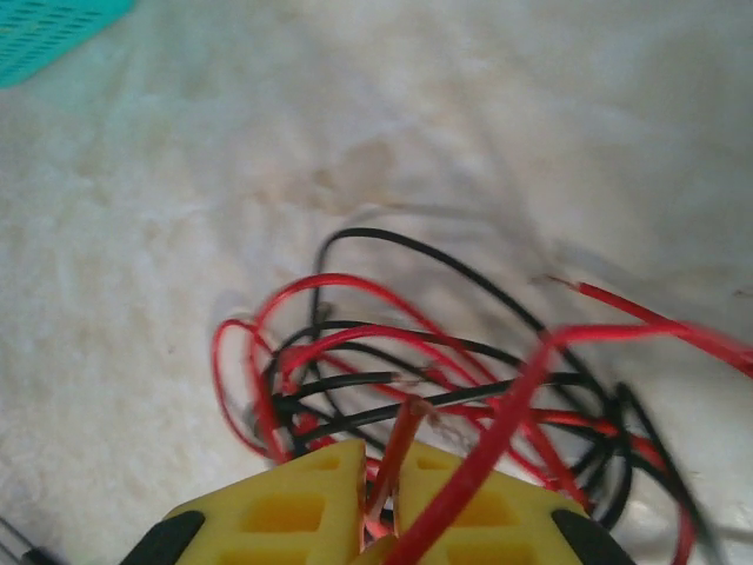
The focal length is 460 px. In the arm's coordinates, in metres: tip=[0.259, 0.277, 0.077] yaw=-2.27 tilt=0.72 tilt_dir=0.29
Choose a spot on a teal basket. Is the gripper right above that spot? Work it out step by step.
Teal basket: at (40, 30)
Spot straight below the gripper: (496, 387)
Gap right in the image ≈ -0.249 m
Gap up in the image ≈ 0.164 m
Image right, in the arm's axes = (cos(yaw), sin(yaw)) = (cos(-2.27), sin(-2.27)) = (-0.644, -0.765)
Image up, in the arm's axes = (-sin(yaw), cos(yaw)) = (0.765, -0.644)
Move = gap right × image right + gap up × image up = -0.249 × (-0.644, -0.765) + 0.164 × (0.765, -0.644) = (0.286, 0.085) m
New position = tip + move = (0.259, 0.277) + (0.286, 0.085) = (0.545, 0.362) m
Length of the move = √(0.286² + 0.085²) = 0.298 m
Lined up (within 0.02 m)? 0.298 ≥ 0.02, so no
